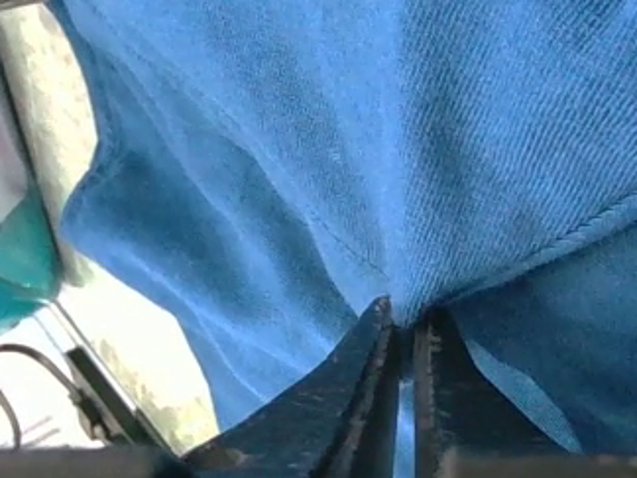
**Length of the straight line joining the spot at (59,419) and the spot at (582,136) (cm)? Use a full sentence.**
The direct distance between the spot at (59,419) and the spot at (582,136) works out to 58.8 cm.

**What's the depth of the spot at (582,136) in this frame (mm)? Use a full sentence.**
Seen from the camera, the spot at (582,136) lies at a depth of 89 mm.

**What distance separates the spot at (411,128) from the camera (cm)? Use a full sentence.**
From the lens, the spot at (411,128) is about 10.7 cm away.

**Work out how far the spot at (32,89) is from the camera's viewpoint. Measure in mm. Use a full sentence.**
The z-distance from the camera to the spot at (32,89) is 350 mm.

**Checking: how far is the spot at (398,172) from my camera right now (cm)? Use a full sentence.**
The spot at (398,172) lies at roughly 11.4 cm from the camera.

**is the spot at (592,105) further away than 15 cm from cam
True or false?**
False.

